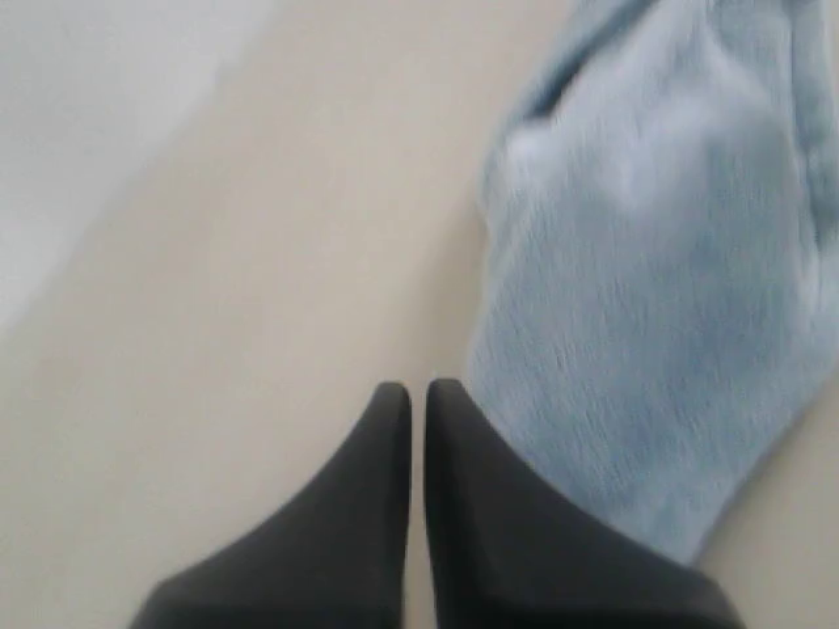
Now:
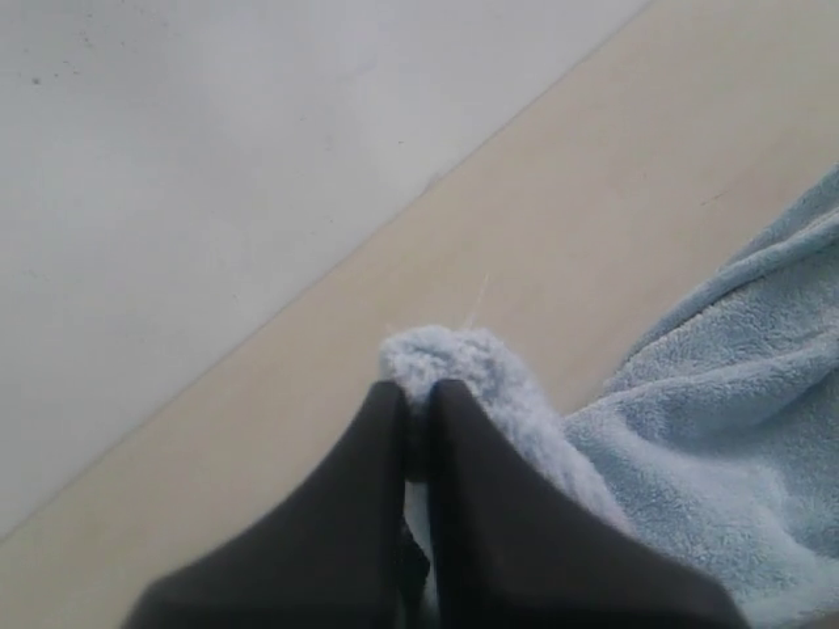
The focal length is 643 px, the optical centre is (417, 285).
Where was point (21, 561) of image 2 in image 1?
out of view
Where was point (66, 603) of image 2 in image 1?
out of view
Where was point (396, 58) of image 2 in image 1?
out of view
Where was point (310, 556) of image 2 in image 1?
on the gripper
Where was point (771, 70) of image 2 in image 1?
out of view
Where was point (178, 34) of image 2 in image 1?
out of view
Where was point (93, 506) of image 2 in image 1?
out of view
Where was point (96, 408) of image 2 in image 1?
out of view
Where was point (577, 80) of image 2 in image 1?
out of view
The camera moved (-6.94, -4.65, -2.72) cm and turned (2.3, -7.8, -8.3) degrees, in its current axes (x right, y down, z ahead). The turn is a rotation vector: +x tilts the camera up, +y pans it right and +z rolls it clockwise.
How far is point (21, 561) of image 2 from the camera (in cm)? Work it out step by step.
Match in image 1: out of view, so can't triangulate
Depth by eye ≈ 55.1 cm
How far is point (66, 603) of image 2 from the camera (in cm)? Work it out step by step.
Match in image 1: out of view, so can't triangulate
Depth by eye ≈ 50.3 cm
